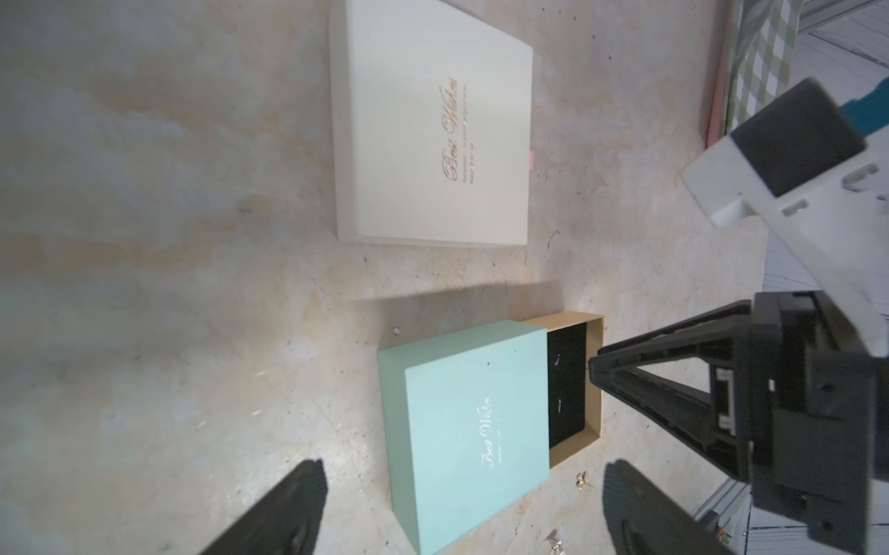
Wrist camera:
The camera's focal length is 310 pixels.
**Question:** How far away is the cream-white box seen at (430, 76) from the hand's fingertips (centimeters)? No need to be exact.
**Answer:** I estimate 14 centimeters.

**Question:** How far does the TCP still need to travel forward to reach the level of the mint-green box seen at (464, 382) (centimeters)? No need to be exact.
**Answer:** About 5 centimeters.

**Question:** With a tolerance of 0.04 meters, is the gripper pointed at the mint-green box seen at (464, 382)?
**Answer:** Yep

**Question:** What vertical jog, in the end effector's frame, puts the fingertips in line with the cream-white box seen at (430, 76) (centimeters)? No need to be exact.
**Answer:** Move the gripper 11 centimeters up.

